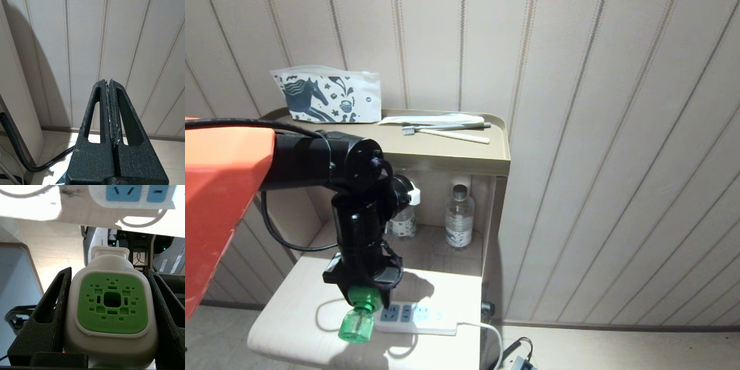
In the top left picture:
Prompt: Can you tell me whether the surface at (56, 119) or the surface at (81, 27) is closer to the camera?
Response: the surface at (81, 27)

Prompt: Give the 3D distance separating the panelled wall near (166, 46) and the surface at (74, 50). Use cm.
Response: ~39.2 cm

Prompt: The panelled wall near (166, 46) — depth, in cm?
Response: ~80.4 cm

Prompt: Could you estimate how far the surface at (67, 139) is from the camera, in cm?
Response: ~128.9 cm

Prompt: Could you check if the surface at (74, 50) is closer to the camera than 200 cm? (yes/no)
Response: yes

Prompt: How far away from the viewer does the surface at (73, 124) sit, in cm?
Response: ~123.7 cm

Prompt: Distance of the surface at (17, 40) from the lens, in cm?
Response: ~80.0 cm

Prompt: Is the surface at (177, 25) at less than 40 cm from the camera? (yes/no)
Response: no

